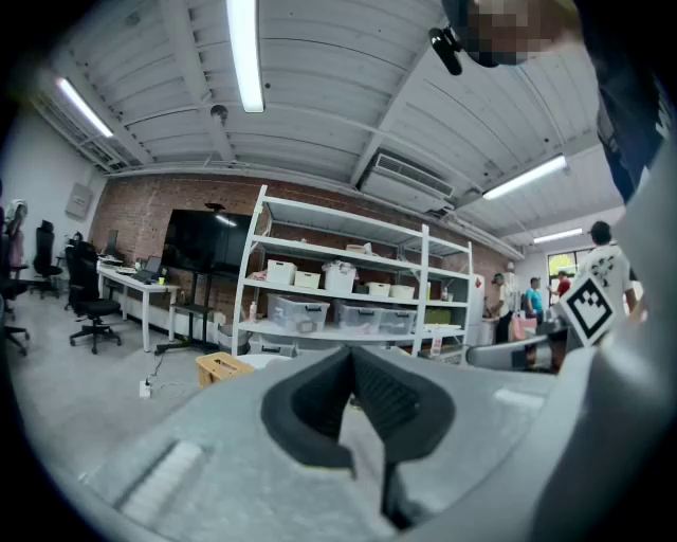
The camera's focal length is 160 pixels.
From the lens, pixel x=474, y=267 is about 295 cm away.
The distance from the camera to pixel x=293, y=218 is 186 cm.
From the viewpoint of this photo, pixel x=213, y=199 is 177 cm away.
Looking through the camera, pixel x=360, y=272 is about 225 cm away.
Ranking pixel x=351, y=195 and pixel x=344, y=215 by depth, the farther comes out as pixel x=351, y=195.
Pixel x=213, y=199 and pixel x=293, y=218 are 128 cm apart.
